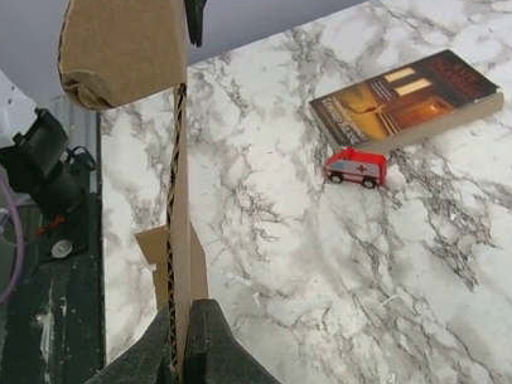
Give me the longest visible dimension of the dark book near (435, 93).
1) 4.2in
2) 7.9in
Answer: 2)
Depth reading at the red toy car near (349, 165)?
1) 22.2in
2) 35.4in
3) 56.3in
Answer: 1)
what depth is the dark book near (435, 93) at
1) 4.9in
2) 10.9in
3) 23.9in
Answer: 3)
